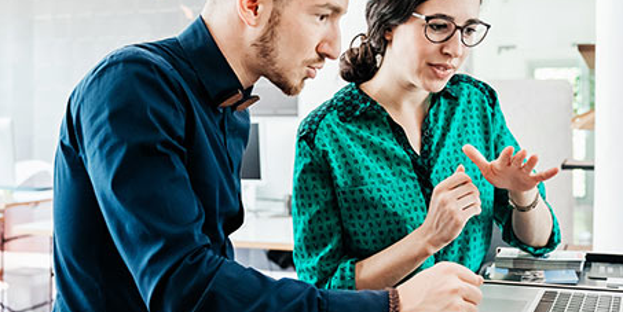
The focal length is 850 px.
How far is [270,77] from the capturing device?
1171mm

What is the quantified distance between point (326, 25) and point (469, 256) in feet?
2.30

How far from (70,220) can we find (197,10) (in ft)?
19.5

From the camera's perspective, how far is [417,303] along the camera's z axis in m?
1.05

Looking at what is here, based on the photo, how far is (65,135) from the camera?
1113 mm

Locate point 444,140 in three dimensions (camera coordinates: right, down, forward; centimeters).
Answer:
(26, -3, 172)

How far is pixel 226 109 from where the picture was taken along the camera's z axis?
1.21m

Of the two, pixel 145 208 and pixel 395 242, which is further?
pixel 395 242

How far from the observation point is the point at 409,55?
5.31 ft

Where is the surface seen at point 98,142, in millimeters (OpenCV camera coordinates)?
(-256, -17, 1006)

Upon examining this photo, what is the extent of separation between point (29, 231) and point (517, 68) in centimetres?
780

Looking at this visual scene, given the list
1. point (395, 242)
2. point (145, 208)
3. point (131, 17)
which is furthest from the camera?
point (131, 17)

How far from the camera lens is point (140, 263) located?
0.98 metres

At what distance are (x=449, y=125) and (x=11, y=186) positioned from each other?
4.59 meters

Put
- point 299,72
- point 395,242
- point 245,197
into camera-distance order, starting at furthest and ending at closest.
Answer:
point 245,197
point 395,242
point 299,72

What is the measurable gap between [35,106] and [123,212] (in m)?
6.85

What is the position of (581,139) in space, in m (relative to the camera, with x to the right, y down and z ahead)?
(3.34, -0.21, 10.87)

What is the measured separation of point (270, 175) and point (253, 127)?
0.32 metres

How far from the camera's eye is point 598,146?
4.05 meters

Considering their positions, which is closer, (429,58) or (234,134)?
(234,134)

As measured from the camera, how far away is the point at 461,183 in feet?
4.37

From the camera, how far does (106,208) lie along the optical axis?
1.00 meters

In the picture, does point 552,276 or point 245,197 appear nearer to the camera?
point 552,276
